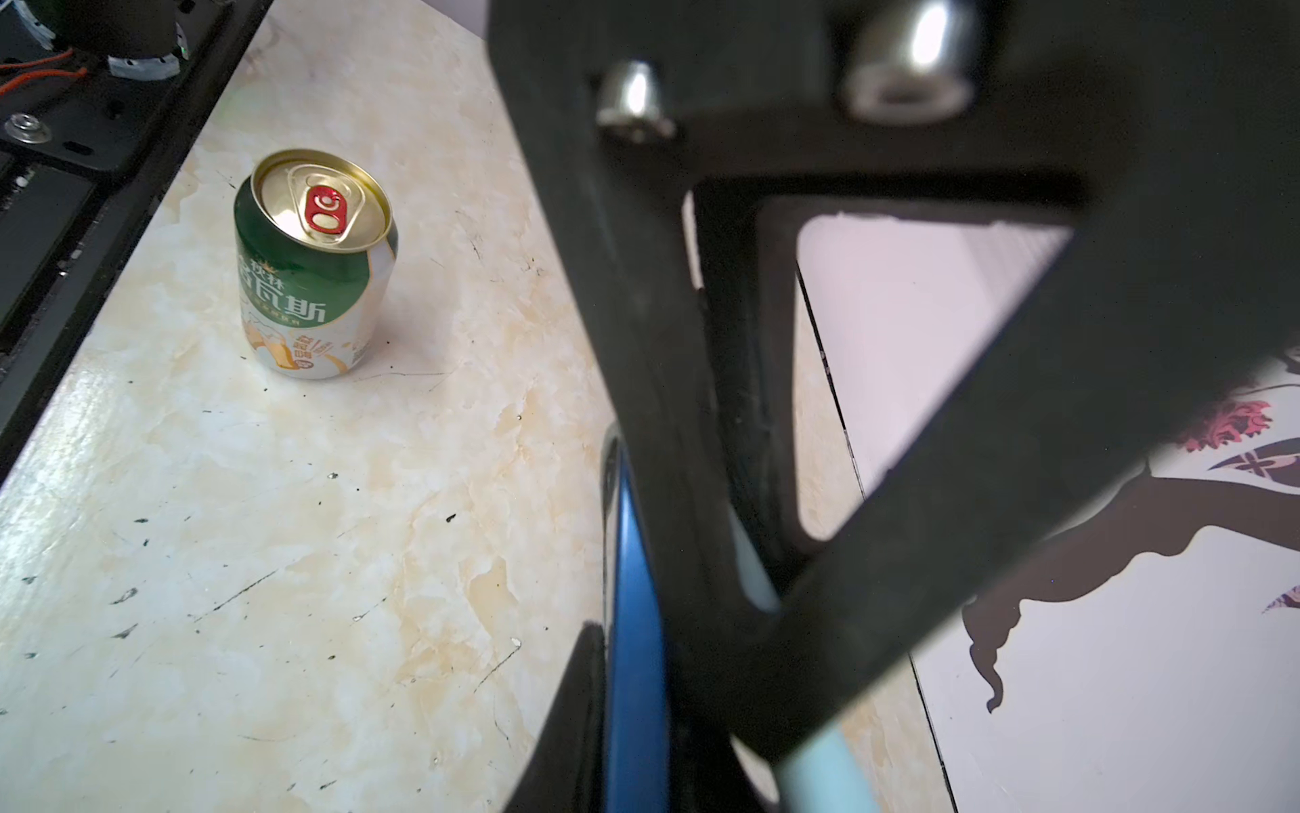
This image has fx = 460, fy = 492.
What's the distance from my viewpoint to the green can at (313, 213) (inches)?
8.1
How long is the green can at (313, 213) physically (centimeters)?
11.7
